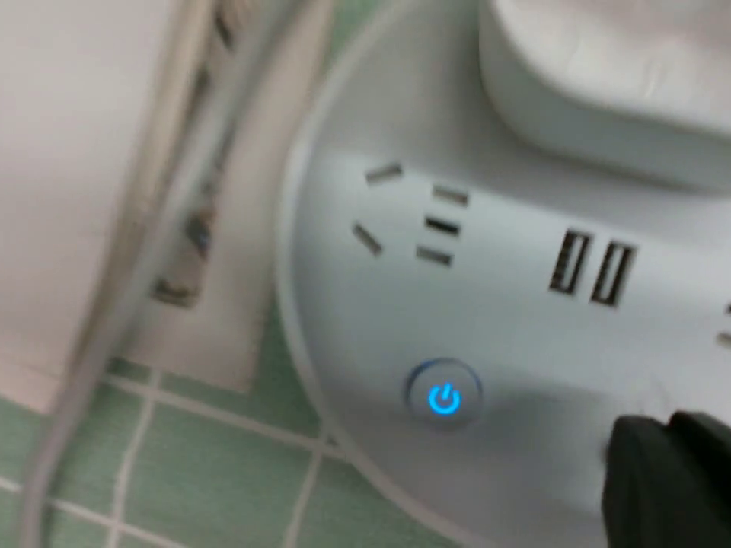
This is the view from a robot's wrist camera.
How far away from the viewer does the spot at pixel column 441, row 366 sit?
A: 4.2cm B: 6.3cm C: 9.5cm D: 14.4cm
D
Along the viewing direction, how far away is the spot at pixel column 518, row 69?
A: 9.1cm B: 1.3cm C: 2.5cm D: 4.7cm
A
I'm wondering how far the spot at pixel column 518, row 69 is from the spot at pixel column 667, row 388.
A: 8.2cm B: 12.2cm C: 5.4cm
A
